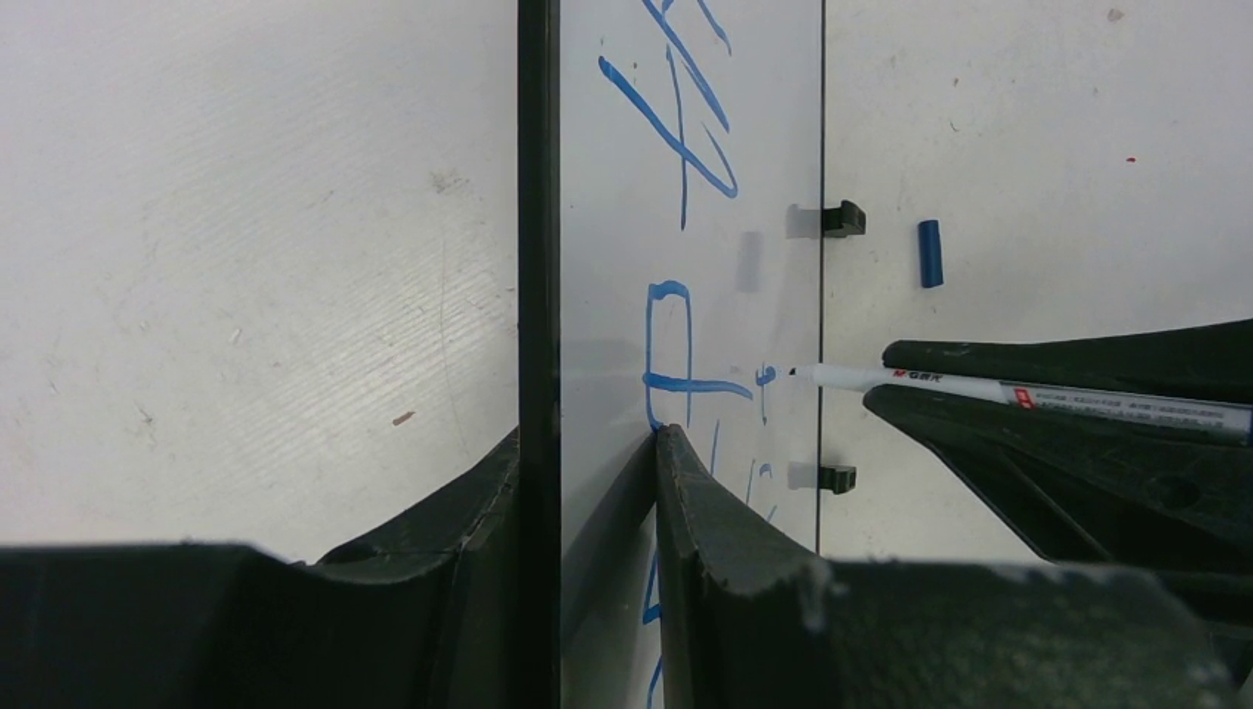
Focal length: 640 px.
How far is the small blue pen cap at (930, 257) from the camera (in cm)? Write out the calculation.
Real size ≈ 4.1 cm
Opposite edges: (928, 221), (932, 287)
Size in pixels = √((932 − 928)² + (287 − 221)²) = 66 px
Distance = focal length × real size / size in pixels = 640 × 4.1 / 66 = 39.8 cm
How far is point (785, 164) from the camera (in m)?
0.281
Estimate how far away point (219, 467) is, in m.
0.328
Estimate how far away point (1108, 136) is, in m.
0.426
